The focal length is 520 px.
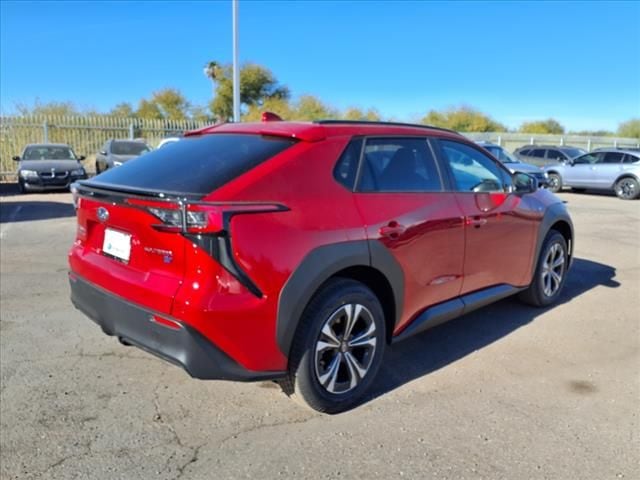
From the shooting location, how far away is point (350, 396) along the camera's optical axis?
3.24 m

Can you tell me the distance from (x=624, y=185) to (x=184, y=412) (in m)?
17.8

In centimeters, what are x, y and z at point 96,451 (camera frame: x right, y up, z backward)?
(-119, -113, -275)

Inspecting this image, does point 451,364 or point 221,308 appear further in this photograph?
point 451,364

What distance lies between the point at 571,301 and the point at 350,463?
380 centimetres

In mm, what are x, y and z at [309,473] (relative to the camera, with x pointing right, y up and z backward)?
(-53, -1180, -2605)

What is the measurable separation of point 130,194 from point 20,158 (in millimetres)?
14732

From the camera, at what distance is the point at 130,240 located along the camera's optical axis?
2.87m

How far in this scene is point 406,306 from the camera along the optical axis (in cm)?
346

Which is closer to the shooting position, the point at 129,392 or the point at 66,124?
the point at 129,392

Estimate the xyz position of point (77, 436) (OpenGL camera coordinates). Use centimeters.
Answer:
(-135, -110, -288)

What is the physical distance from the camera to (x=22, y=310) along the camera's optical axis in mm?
4848

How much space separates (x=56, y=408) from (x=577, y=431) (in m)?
3.13

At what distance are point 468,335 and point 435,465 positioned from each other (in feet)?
6.39

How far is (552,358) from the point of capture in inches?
159

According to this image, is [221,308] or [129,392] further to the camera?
[129,392]

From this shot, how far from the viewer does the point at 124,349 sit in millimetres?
4035

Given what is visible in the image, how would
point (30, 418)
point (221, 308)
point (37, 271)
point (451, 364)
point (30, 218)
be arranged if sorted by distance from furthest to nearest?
point (30, 218)
point (37, 271)
point (451, 364)
point (30, 418)
point (221, 308)

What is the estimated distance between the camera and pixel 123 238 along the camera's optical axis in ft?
9.60

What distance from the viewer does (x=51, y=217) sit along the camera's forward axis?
34.3ft

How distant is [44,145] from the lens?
51.9ft

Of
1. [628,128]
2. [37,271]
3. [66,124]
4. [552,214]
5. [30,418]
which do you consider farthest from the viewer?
[628,128]

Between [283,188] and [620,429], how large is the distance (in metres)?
2.44
